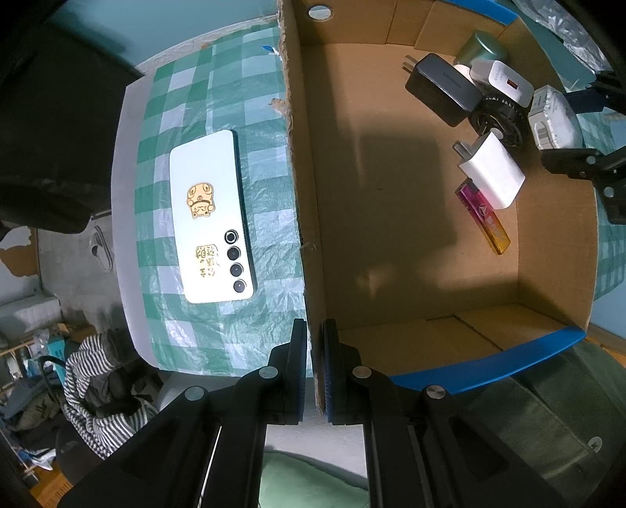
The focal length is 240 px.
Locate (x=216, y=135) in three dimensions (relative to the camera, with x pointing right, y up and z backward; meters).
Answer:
(-0.092, 0.125, -0.198)

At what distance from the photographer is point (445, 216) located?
0.196 m

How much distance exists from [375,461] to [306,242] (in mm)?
87

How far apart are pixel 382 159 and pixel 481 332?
17.5 centimetres

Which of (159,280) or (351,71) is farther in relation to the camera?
(159,280)

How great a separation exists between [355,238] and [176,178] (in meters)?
0.187

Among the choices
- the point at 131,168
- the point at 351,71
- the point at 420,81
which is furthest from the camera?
the point at 131,168

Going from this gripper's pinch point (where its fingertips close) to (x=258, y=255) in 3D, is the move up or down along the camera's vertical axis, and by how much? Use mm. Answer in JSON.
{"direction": "up", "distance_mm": 42}

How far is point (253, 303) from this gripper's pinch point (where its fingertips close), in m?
0.103

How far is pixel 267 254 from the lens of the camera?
213 millimetres

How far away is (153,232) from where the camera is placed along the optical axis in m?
0.218

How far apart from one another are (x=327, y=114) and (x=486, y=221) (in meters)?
0.181

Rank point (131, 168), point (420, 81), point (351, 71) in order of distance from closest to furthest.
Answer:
point (420, 81) < point (351, 71) < point (131, 168)

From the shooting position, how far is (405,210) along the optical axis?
0.651 ft

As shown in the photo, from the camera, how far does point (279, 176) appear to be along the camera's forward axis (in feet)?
0.668

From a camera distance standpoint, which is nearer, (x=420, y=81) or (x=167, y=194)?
(x=420, y=81)

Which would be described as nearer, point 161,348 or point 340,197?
point 340,197

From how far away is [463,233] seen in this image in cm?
19.7

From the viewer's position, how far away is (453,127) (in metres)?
0.184

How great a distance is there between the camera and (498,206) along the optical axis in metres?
0.173

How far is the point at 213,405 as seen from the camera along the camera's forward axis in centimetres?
7.0

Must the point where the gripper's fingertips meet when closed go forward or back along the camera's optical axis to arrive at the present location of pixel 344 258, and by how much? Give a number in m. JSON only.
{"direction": "forward", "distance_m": 0.076}

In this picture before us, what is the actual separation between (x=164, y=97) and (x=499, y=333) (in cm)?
42.9

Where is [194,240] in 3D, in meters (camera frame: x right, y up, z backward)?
(-0.113, 0.022, -0.212)

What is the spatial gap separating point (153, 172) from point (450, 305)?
0.343 meters

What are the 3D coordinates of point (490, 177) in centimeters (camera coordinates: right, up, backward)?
(16.1, 7.6, -16.2)

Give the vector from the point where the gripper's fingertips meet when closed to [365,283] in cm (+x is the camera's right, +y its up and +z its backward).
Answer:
(4.8, 1.7, -7.8)
